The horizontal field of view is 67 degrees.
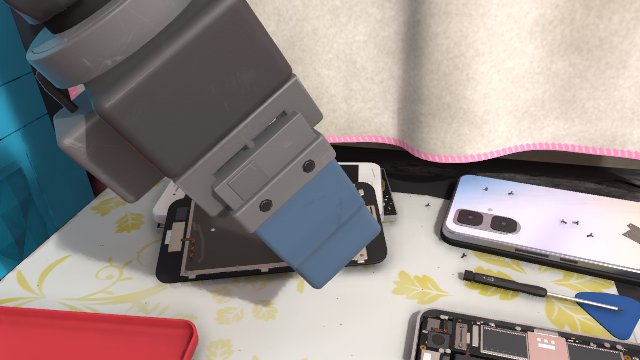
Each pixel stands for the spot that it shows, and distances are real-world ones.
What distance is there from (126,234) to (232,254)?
8.4 centimetres

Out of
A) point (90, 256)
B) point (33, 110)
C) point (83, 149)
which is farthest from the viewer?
point (33, 110)

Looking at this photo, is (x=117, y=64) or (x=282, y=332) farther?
(x=282, y=332)

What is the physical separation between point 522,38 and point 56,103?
382mm

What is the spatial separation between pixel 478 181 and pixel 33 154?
2.276ft

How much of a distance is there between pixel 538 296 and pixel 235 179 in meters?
0.19

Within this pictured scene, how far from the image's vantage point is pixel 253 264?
0.28 meters

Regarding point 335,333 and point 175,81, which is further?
point 335,333

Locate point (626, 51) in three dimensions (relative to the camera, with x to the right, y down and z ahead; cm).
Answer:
(17.9, -7.5, 28.2)

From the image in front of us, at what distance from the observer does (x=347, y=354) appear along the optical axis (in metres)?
0.23

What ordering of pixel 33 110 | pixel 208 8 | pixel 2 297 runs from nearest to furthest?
1. pixel 208 8
2. pixel 2 297
3. pixel 33 110

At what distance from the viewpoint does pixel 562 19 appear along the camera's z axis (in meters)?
0.28

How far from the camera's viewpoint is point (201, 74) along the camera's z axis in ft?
0.46

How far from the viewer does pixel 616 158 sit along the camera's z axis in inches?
14.36

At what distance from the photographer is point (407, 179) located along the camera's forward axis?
1.203ft

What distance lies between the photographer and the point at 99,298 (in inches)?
10.69

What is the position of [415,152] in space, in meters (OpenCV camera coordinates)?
(0.066, -0.019, 0.333)

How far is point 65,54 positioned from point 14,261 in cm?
73.9

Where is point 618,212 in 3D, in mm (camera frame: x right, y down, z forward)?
(189, 21, 305)

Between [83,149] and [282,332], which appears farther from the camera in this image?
[282,332]

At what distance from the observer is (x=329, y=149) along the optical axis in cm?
16.8

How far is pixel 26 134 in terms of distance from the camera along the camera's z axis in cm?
73.6

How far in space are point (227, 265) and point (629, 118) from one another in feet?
0.86
